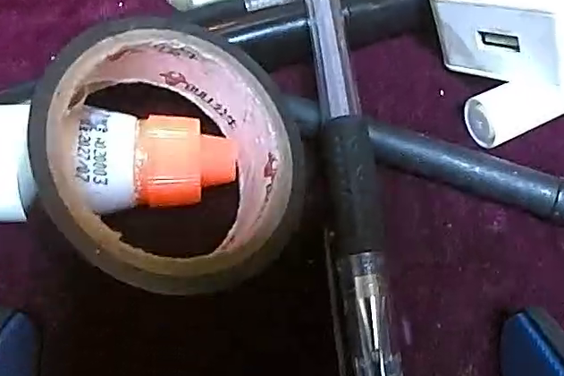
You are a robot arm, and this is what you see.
If the arm picks up the white cube seen at (539, 4) and sets it down on the black tape roll, is its sideways motion in the image leftward?
Answer:
yes
If the gripper were directly over the white cube seen at (539, 4) but should be over the black tape roll, which way should it shift to correct the error, left or right?
Answer:
left
